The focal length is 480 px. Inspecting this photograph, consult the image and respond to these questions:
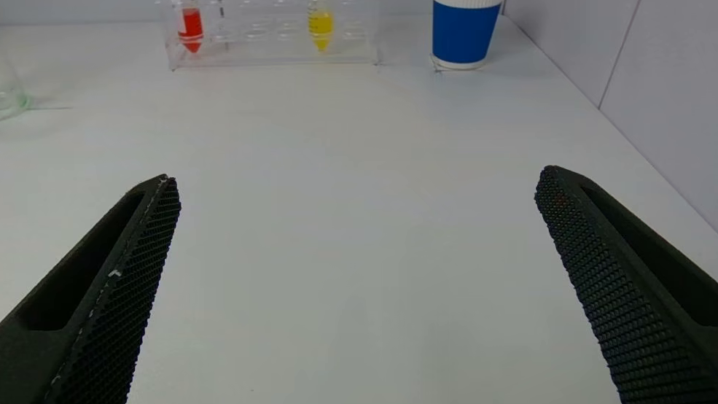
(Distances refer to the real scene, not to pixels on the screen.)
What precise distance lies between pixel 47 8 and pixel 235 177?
510 millimetres

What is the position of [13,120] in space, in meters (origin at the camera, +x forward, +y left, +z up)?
(0.421, 0.326, 0.077)

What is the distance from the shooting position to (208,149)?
38.9 centimetres

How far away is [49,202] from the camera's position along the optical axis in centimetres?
32.7

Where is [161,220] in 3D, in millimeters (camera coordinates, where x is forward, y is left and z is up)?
(110, 47, -4)

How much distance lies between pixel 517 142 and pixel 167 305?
0.30 meters

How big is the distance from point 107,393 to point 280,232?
231mm

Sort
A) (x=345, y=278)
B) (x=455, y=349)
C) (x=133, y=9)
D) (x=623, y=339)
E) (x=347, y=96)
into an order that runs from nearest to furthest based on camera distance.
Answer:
(x=623, y=339) → (x=455, y=349) → (x=345, y=278) → (x=347, y=96) → (x=133, y=9)

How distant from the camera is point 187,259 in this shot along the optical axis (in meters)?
0.29

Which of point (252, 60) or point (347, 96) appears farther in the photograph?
point (252, 60)

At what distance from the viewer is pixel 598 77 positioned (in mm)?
458

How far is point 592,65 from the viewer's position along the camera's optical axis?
0.47 meters

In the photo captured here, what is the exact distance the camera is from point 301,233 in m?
0.31

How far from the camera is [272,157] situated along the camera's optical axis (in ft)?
1.25

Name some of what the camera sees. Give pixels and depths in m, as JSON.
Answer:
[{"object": "white table", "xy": [318, 228], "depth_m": 0.315}]

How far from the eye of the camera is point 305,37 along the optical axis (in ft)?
1.78

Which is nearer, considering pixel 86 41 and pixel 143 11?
pixel 86 41

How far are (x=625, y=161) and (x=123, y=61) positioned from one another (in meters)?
0.52
